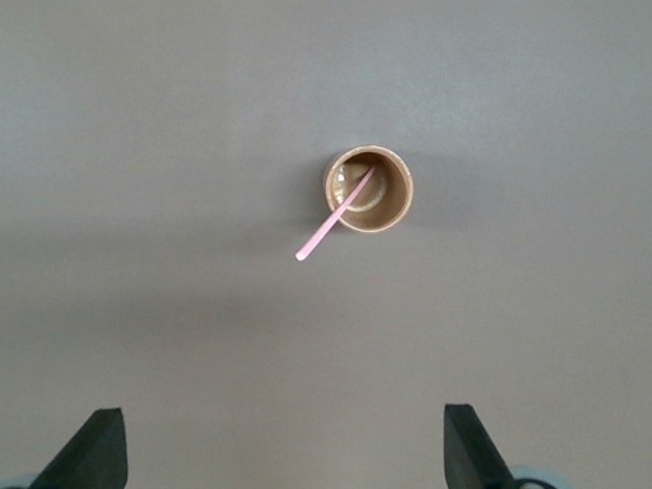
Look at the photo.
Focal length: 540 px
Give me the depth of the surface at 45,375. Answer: about 65.8 cm
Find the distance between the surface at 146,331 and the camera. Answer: about 64.9 cm
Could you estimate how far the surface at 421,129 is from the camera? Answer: about 60.8 cm
